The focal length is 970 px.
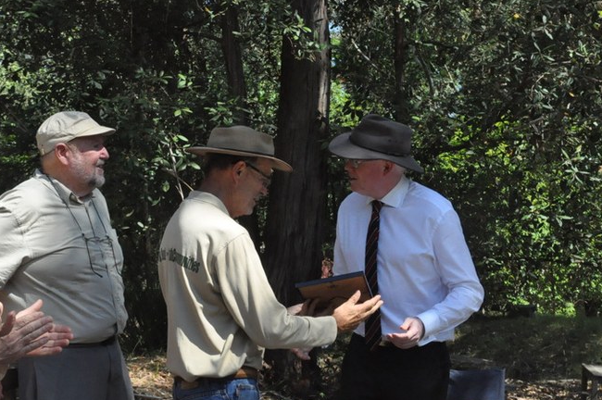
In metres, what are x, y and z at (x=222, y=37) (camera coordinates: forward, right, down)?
(8.72, -0.71, -1.47)

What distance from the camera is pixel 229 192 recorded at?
3640 millimetres

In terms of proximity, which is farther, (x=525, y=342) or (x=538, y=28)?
(x=525, y=342)

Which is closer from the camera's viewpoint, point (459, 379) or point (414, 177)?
point (459, 379)

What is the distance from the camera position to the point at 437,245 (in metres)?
4.08

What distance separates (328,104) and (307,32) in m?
0.90

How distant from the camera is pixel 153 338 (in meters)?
10.3

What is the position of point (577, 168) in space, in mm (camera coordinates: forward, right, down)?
(7643, 2177, -244)

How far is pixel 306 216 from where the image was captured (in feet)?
28.1

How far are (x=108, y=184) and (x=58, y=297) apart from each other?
336 centimetres

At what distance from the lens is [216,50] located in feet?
31.4

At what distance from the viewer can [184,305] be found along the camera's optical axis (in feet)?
11.4

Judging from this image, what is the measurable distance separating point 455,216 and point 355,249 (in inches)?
18.5

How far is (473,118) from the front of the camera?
786cm

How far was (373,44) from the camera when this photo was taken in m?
8.76

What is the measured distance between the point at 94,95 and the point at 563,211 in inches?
160

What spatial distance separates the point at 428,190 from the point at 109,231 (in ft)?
4.89

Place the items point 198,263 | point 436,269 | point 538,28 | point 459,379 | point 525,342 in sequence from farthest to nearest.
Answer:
point 525,342
point 538,28
point 459,379
point 436,269
point 198,263

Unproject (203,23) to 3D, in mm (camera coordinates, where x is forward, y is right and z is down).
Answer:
(8473, -856, -1545)

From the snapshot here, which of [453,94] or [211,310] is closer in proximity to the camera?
[211,310]

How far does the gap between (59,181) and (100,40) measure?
3646 millimetres

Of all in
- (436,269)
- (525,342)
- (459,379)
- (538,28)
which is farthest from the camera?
(525,342)

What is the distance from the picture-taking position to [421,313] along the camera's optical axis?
13.3 ft
